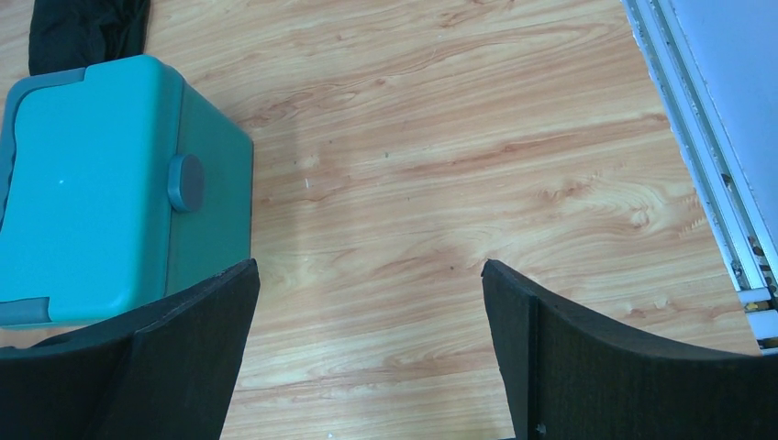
(1) How far must you still advance to be level with the grey knob?
Solution: 14.7 cm.
(2) Side of the grey knob with respect to the end effector: left or right?
Solution: Left.
